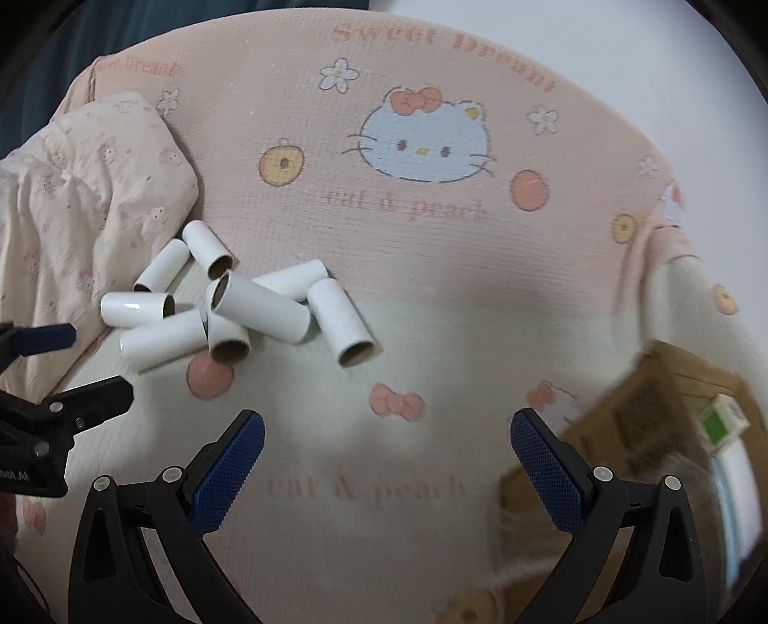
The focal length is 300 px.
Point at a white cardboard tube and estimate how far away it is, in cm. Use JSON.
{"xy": [345, 332], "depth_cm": 28.9}
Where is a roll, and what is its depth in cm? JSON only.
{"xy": [209, 252], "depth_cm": 32.1}
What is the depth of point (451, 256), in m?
0.367
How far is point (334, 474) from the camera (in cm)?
20.7
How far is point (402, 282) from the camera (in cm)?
37.1
